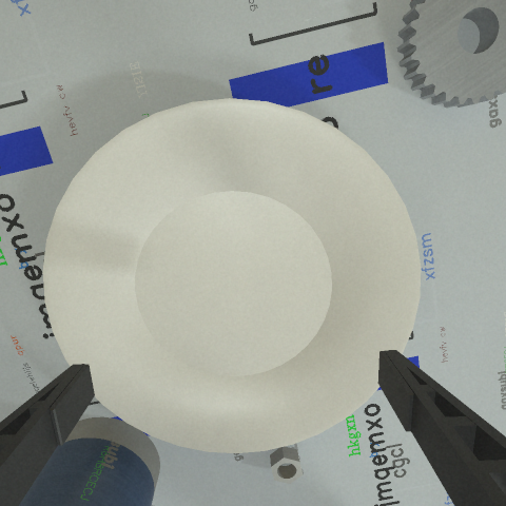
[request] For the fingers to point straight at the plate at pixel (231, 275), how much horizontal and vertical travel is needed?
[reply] Roughly 0.1 inches left and 0.9 inches up.
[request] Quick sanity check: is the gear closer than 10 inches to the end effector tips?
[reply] yes
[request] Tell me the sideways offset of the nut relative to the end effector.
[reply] 1.1 inches right, more or less.
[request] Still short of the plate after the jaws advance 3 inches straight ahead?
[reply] no
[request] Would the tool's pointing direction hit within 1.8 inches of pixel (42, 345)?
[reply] no
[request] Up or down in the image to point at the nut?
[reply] Direction: down.
